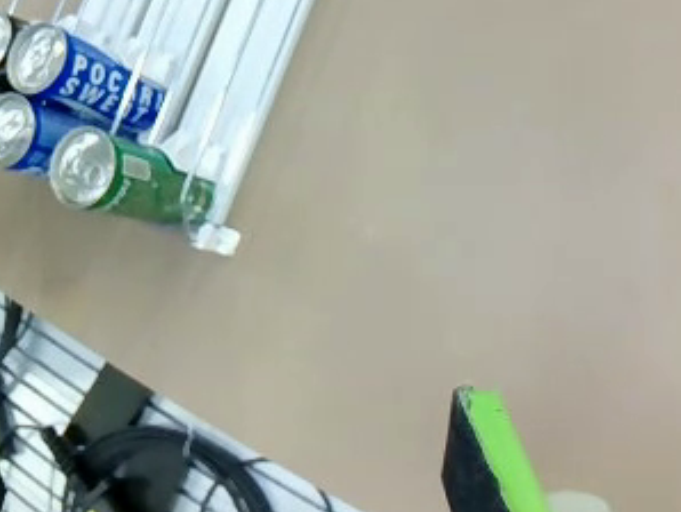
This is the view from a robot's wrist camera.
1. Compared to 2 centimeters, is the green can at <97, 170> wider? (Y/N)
Y
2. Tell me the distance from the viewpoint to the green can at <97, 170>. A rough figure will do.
approximately 51 centimeters
